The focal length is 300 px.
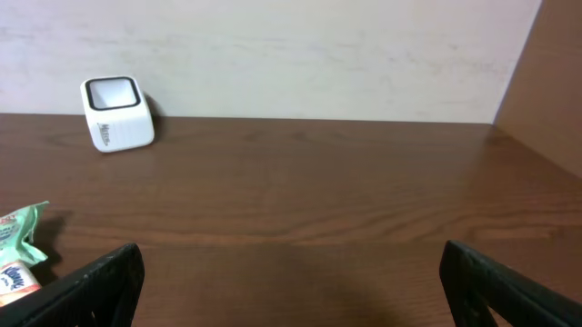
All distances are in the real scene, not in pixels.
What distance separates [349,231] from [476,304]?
26.2 centimetres

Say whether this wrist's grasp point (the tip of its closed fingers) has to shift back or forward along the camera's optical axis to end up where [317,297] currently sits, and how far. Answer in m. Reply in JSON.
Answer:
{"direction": "forward", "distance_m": 0.171}

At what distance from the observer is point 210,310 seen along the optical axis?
0.249 m

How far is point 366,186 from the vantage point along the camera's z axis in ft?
1.384

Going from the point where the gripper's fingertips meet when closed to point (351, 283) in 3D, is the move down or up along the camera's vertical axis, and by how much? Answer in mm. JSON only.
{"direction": "down", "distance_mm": 81}

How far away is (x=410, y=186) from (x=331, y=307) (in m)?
0.240

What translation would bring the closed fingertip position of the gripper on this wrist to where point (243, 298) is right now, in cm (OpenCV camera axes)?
(-4.0, 8.6, 16.6)

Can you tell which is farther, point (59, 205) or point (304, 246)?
point (59, 205)

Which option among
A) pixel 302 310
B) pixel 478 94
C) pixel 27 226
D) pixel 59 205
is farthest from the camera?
pixel 478 94

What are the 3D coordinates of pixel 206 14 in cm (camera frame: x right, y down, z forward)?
(-14.1, -25.6, 50.9)

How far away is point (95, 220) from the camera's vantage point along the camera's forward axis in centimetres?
33.1

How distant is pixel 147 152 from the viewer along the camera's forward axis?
0.468 m

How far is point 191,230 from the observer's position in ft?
1.076

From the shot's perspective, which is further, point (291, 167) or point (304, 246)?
point (291, 167)

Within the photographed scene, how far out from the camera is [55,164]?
422 millimetres

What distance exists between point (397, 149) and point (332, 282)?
0.325 meters

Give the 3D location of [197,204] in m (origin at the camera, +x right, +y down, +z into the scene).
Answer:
(-0.112, 0.053, 0.366)

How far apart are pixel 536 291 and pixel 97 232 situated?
36.5 centimetres

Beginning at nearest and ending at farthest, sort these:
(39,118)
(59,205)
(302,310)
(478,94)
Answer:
1. (302,310)
2. (59,205)
3. (39,118)
4. (478,94)

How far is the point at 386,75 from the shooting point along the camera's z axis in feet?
1.944

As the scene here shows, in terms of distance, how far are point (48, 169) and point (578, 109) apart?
32.98 inches

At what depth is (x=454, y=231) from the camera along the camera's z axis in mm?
353

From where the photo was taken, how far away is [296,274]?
0.286 m

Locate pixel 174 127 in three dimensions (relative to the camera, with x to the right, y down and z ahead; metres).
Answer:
(-0.213, -0.065, 0.549)

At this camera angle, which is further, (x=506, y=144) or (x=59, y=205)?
(x=506, y=144)

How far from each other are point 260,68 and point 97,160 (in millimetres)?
317

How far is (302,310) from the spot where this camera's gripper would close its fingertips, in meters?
0.185
